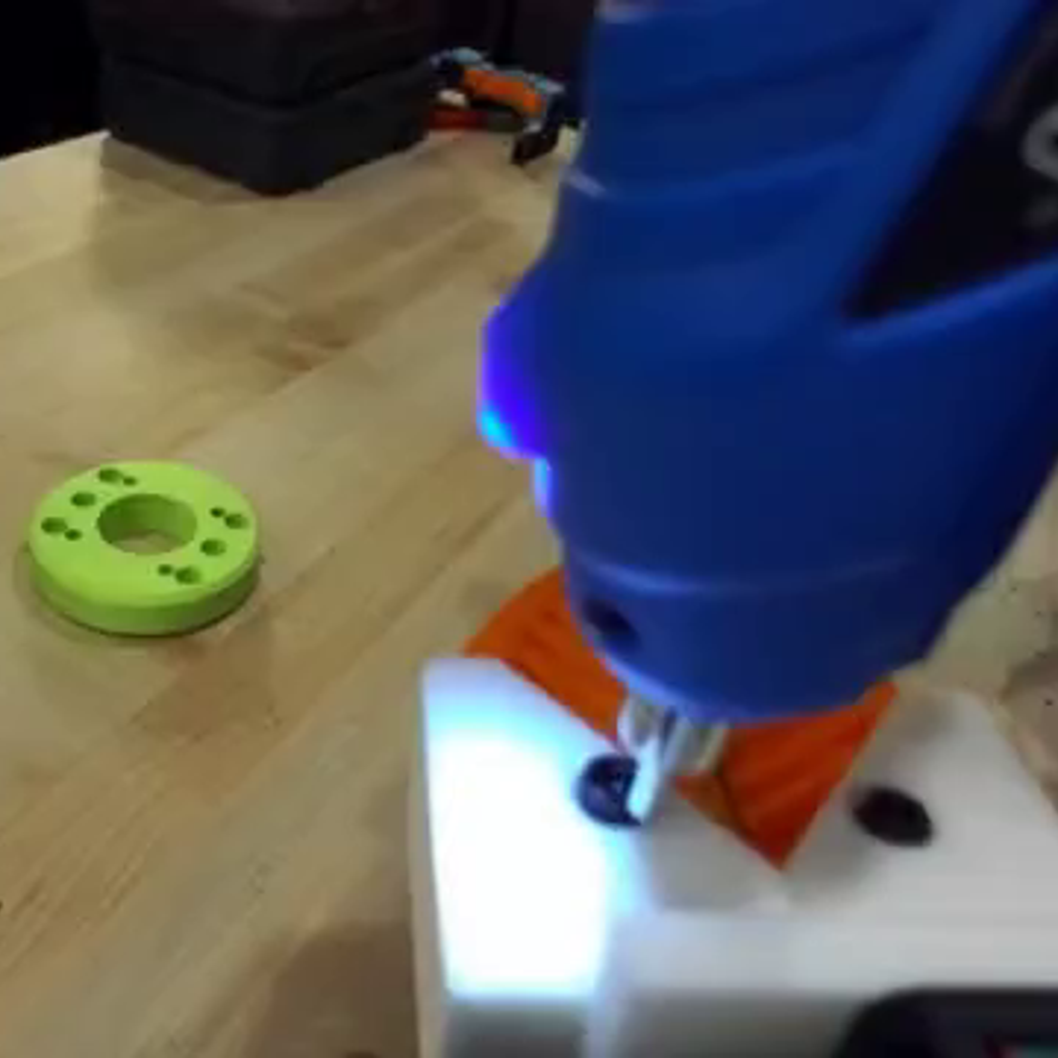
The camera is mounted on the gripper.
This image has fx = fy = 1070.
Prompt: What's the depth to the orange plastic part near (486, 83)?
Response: Roughly 94.5 cm

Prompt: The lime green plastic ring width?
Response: Roughly 8.5 cm

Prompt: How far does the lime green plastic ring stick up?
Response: Roughly 2.2 cm

